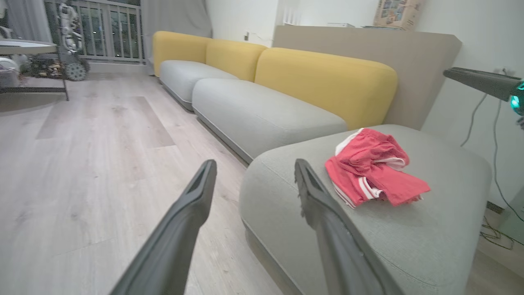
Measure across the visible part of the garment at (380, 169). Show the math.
Actual size ≈ 18.0 cm
Edge pixels: (341, 197), (405, 153)
Size in pixels = √((405 − 341)² + (197 − 153)²) = 78 px
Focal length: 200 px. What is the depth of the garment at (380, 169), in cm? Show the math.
Depth = focal length × actual size / size in pixels = 200 × 18.0 / 78 = 46.2 cm
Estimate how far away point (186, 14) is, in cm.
312.6
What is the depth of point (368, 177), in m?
0.441
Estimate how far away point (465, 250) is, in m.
0.388
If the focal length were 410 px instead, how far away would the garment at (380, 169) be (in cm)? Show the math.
Depth = focal length × actual size / size in pixels = 410 × 18.0 / 78 = 94.6 cm
